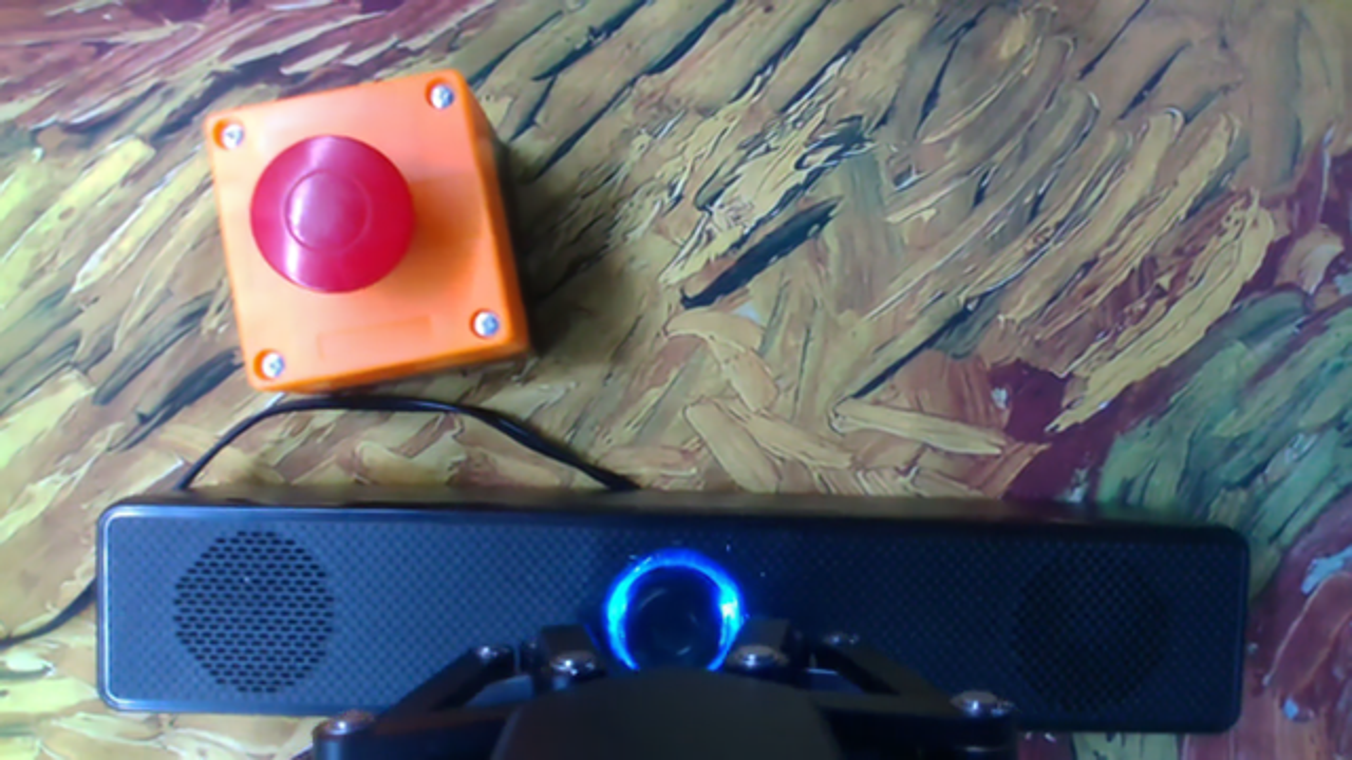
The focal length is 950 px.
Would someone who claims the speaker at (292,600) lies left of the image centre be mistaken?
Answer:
no
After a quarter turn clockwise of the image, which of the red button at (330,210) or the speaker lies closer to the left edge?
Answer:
the speaker
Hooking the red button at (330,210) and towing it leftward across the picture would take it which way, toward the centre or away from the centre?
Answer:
away from the centre
